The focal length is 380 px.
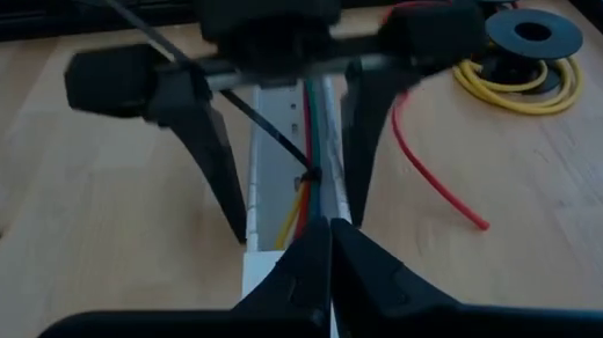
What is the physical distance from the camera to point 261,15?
5.29 inches

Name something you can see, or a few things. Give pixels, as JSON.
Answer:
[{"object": "ziptie", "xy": [261, 123]}]

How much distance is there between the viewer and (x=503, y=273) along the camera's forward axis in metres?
0.214

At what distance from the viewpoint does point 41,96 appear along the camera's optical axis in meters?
0.334

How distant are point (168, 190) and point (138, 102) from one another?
4.22 inches

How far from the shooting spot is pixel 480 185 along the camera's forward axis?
0.253m

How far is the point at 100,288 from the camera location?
0.219 meters

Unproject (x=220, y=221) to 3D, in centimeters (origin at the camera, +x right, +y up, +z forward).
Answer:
(-5.3, -3.5, 24.5)

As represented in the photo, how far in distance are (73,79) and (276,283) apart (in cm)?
15.2

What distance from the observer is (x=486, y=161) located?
0.872 ft

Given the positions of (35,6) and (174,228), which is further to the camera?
(35,6)

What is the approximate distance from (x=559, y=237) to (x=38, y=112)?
1.333 feet

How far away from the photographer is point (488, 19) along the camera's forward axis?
1.011 feet

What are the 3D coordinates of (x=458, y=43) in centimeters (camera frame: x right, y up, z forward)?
(7.1, 5.7, 17.3)

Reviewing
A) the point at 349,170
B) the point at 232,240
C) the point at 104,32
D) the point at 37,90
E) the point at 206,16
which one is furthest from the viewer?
the point at 104,32

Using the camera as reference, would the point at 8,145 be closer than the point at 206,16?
No

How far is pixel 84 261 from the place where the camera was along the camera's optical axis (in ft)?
0.755

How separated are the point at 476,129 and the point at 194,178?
8.35 inches
